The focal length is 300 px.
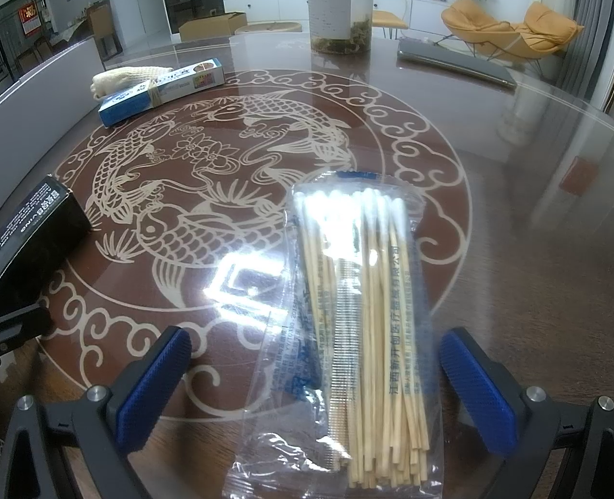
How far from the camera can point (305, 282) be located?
114 millimetres

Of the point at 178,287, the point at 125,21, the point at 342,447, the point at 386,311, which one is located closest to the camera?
the point at 342,447

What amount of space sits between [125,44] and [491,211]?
4330 mm

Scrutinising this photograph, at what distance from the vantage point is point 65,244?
14.8 centimetres

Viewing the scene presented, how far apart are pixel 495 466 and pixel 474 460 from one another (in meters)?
0.012

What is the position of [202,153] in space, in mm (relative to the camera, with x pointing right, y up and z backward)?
(-77, 70, -201)

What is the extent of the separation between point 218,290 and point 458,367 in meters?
0.108

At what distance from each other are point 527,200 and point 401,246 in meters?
0.124

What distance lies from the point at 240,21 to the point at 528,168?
2.886 m

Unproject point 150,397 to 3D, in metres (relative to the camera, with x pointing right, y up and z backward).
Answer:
(-0.049, -0.046, -0.075)

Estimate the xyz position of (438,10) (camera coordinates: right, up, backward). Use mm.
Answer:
(1043, 1906, -1627)

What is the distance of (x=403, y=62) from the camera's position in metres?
0.301

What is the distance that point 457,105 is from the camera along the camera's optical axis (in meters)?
0.233

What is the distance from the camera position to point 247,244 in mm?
151

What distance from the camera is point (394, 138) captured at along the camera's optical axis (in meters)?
0.199

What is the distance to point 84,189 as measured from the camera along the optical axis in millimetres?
195

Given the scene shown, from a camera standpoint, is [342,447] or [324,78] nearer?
[342,447]

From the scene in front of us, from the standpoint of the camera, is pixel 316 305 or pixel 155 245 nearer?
pixel 316 305

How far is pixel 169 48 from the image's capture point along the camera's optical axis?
45.1 centimetres

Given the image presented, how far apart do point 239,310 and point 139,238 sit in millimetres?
83

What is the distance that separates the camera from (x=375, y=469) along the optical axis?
0.076 m

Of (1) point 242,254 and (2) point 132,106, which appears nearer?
(1) point 242,254

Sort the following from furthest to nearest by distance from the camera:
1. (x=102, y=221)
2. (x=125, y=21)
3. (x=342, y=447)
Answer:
(x=125, y=21) → (x=102, y=221) → (x=342, y=447)
